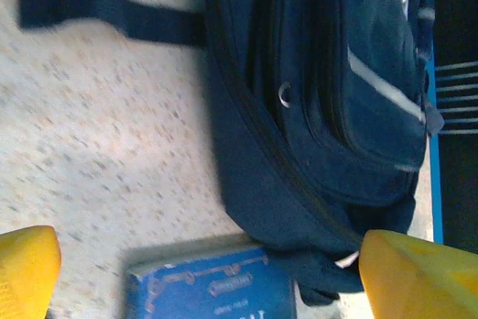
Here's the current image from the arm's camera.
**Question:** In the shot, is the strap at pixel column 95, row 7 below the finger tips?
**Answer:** No.

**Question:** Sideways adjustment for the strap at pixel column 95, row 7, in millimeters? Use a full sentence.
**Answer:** The lateral move that lines the hand up with the strap at pixel column 95, row 7 is 54 mm to the left.

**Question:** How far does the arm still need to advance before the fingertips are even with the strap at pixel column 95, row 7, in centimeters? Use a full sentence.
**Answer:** Along the tool axis, the strap at pixel column 95, row 7 sits beyond the tool tip by 10 cm.

